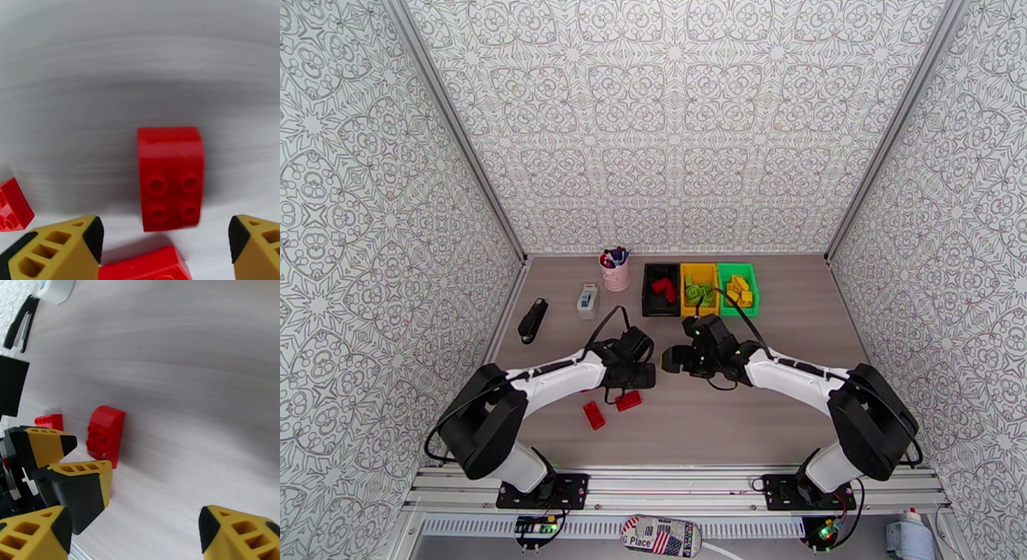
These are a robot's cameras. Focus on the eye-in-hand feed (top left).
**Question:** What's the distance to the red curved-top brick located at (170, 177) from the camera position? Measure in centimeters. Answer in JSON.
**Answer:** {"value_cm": 8.5}

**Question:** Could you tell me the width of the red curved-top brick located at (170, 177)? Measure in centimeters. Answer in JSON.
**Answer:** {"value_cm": 3.0}

